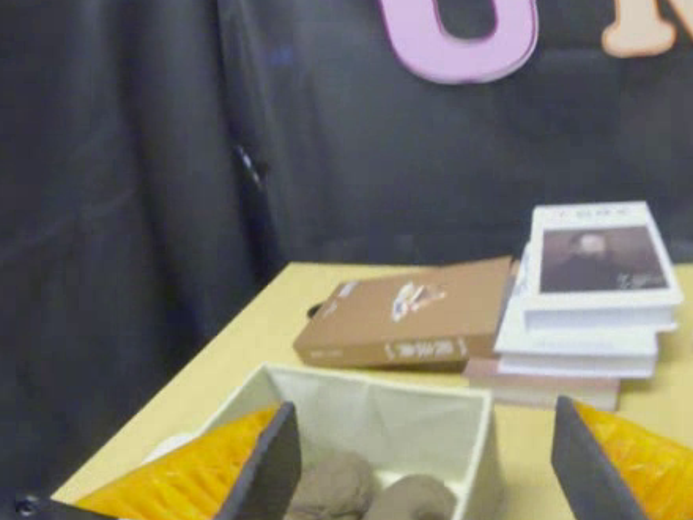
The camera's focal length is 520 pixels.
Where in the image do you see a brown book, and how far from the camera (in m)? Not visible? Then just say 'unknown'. (x=405, y=317), 0.64 m
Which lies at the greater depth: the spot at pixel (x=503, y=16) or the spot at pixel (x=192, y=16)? the spot at pixel (x=192, y=16)
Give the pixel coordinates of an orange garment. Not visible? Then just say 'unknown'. unknown
